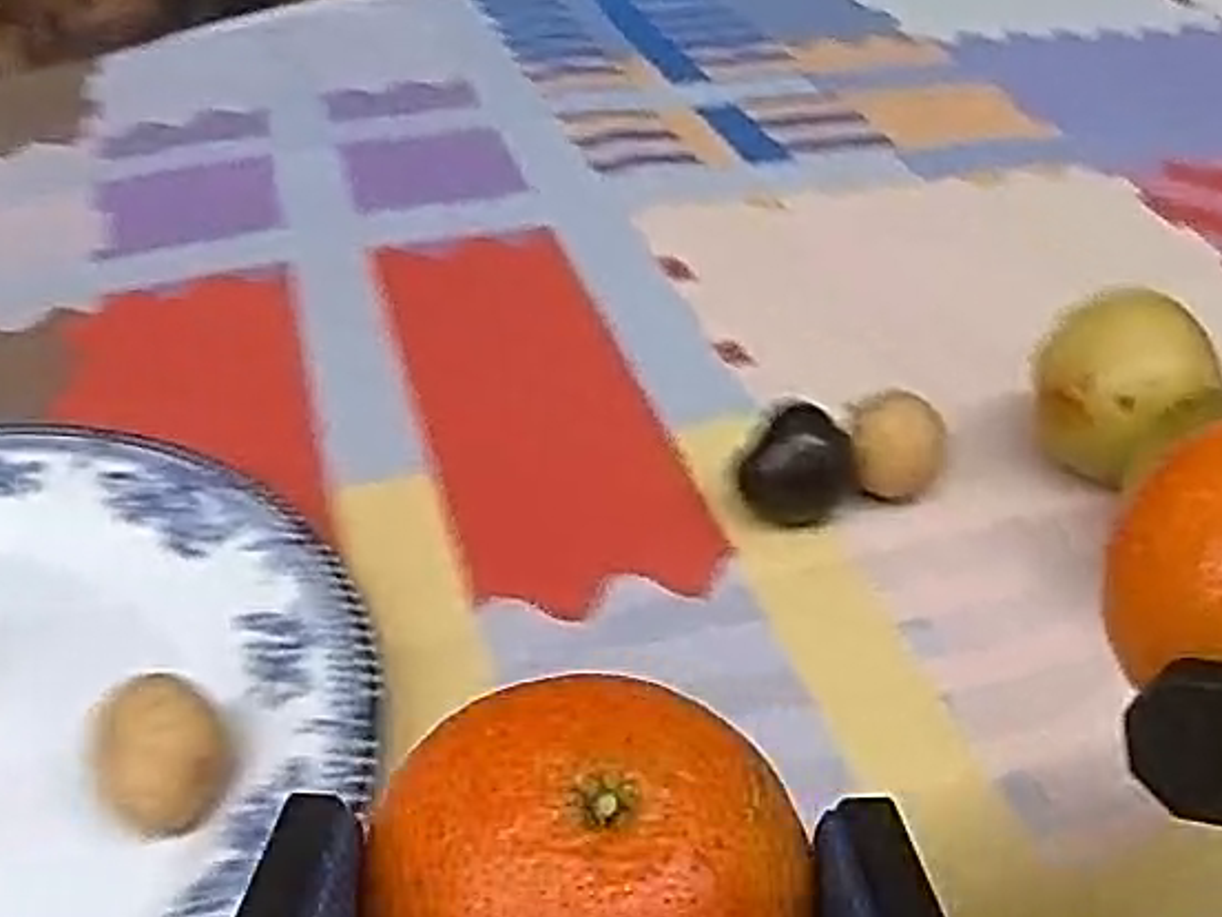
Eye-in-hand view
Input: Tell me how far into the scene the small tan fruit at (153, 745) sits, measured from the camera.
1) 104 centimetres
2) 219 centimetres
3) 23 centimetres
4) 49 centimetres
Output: 3)
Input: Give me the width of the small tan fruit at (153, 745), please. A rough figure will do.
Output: 3 centimetres
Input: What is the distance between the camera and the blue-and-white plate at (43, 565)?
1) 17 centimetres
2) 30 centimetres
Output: 2)
